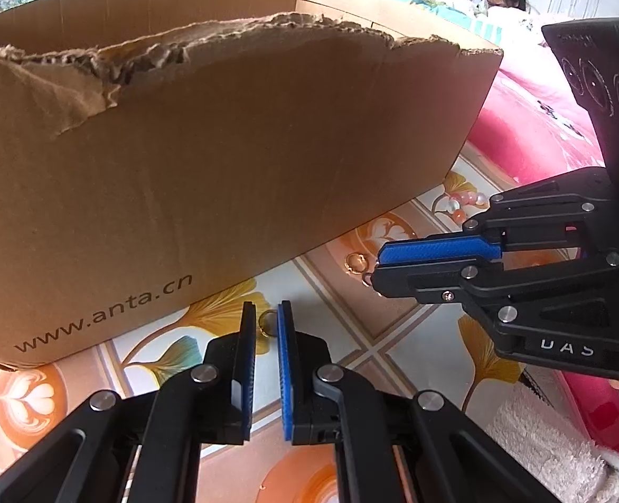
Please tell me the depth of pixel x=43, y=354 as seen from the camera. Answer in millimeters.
88

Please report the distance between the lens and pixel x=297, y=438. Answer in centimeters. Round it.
6

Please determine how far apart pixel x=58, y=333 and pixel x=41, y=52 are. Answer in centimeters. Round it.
22

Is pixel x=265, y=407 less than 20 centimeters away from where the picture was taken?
yes

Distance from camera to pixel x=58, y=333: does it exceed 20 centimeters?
no

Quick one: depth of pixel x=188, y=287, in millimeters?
117

